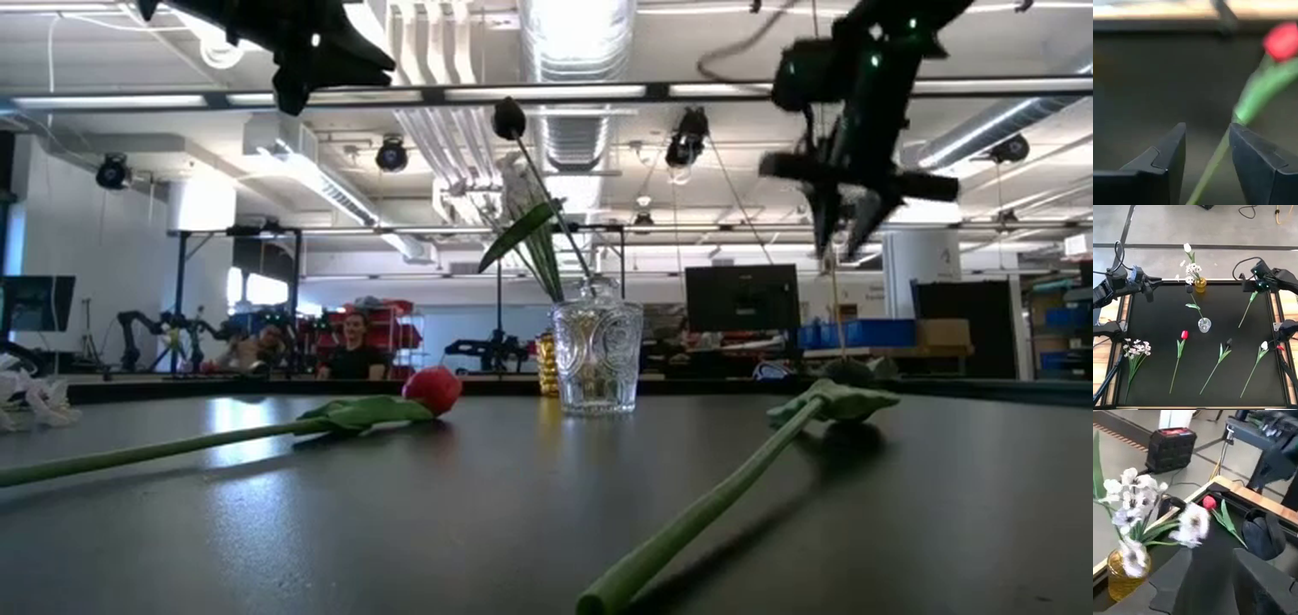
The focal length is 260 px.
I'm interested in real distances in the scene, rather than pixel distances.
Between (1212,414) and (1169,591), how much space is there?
507.7 centimetres

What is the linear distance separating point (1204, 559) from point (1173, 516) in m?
0.150

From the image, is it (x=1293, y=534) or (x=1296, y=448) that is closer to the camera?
(x=1296, y=448)

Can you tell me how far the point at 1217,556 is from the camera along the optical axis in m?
0.604

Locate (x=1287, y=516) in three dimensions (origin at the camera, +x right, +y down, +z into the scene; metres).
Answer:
(0.289, 0.012, 0.825)

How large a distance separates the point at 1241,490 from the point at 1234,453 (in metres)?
2.852

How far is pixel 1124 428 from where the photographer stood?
3.378 m

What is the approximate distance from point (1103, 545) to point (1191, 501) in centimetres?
114.0

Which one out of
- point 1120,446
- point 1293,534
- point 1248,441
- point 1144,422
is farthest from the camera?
point 1144,422

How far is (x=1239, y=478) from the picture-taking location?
9.909ft

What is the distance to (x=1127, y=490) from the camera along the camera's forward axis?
28.6 centimetres

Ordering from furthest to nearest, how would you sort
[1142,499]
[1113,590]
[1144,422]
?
[1144,422] → [1113,590] → [1142,499]

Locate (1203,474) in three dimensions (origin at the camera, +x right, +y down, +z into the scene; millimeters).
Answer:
(82, -406, 2847)

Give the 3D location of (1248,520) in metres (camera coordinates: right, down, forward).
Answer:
(0.046, 0.007, 0.228)

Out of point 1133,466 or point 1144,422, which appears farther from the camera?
point 1144,422

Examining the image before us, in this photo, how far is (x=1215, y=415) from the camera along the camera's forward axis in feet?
15.797

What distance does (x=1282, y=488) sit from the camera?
9.990 ft

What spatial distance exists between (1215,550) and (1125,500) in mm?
376

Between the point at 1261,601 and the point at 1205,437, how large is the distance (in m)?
3.950

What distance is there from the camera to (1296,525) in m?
0.777

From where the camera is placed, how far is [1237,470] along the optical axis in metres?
3.189

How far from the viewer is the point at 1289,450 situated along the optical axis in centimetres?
47.4
